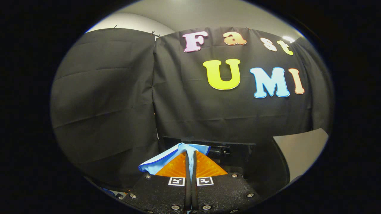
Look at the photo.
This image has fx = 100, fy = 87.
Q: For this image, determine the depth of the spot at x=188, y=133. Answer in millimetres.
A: 864 mm
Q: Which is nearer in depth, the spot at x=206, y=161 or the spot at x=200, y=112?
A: The spot at x=206, y=161
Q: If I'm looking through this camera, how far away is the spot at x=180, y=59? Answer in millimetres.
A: 801 mm
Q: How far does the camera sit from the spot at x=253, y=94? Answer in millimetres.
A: 704 mm
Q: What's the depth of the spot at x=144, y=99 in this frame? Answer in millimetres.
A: 737 mm
